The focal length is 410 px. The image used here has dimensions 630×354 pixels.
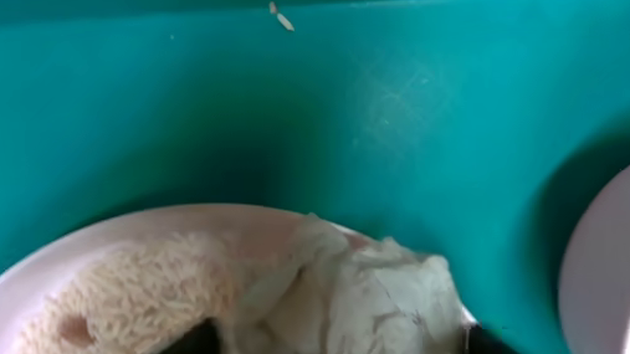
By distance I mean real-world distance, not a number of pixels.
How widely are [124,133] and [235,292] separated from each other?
0.06 meters

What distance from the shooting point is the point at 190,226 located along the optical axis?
0.12 metres

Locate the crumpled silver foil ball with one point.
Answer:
(356,296)

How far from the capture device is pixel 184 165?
0.13 m

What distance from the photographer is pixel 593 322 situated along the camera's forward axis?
0.10m

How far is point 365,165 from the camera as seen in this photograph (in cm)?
13.0

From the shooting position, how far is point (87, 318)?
12.9 cm

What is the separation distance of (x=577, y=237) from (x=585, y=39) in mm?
63

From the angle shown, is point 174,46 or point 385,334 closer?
point 385,334

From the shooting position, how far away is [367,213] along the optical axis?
0.13 metres

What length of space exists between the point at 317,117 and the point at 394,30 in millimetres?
35

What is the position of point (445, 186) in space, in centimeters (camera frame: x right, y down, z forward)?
(4.3, 0.3, 13.0)

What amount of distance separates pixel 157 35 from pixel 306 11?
4.5cm

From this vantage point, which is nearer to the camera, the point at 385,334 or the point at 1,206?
the point at 385,334

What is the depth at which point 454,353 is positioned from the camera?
0.09 meters

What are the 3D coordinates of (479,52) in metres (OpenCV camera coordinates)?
(0.051, -0.039, 0.124)

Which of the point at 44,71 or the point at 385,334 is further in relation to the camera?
the point at 44,71

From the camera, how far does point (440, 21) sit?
12.3cm

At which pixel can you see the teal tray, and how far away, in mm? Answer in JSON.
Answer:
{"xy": [317, 108], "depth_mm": 127}
